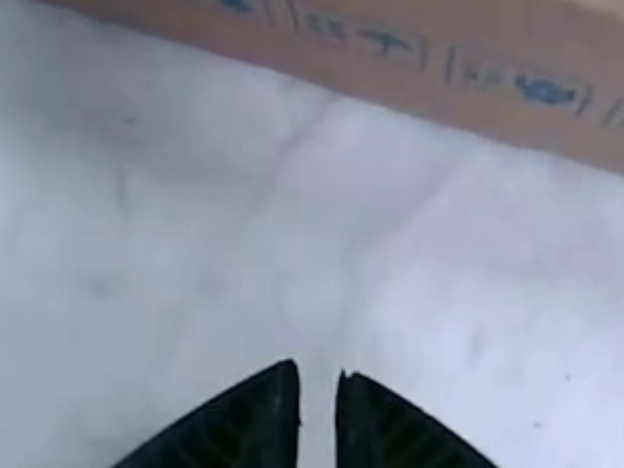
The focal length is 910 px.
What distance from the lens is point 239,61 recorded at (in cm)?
16.4

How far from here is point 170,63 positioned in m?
0.17

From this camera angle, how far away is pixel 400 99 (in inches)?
5.98

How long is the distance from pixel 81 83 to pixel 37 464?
67 mm

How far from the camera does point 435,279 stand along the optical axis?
15.2 centimetres

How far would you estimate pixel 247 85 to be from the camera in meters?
0.16

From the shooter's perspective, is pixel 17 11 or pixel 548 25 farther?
pixel 17 11

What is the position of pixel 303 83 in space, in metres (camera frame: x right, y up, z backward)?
(-0.001, 0.026, -0.163)

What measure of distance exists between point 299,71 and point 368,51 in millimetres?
25

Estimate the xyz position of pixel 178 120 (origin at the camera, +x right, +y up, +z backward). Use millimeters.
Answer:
(-23, 20, -163)

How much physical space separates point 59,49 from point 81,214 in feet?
0.10

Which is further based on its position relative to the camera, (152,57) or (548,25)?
(152,57)

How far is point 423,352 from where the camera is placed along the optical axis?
5.87 inches

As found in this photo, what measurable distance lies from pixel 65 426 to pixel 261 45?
0.07 m

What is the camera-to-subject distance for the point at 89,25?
0.17m

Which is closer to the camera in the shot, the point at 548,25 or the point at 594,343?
the point at 548,25

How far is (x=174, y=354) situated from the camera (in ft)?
0.50

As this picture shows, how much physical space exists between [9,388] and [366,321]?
0.199ft

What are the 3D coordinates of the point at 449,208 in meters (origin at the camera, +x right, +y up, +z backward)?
(0.023, 0.004, -0.155)

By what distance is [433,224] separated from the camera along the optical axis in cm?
15.4
